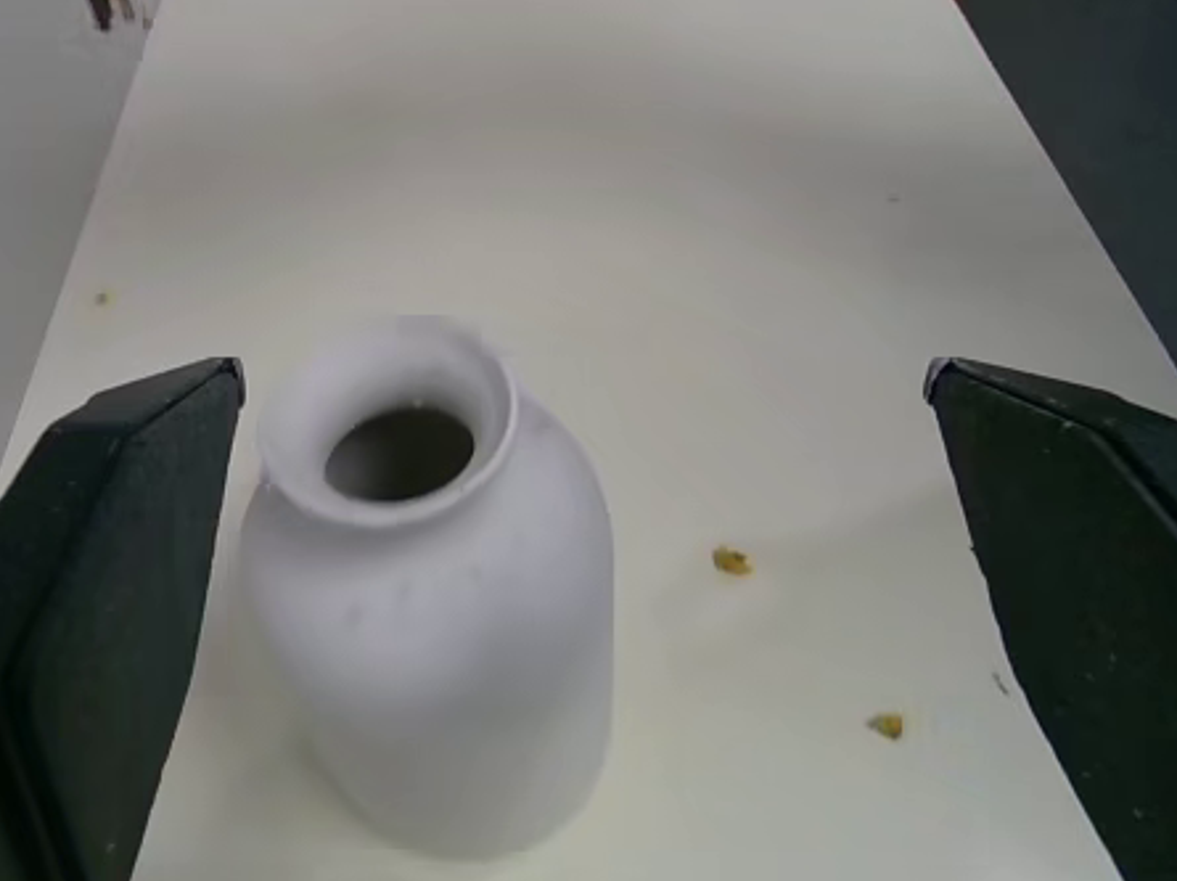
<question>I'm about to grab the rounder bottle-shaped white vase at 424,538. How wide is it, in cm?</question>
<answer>Something like 7 cm.</answer>
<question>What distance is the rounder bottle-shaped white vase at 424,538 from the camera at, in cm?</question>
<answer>The camera is 18 cm from the rounder bottle-shaped white vase at 424,538.</answer>
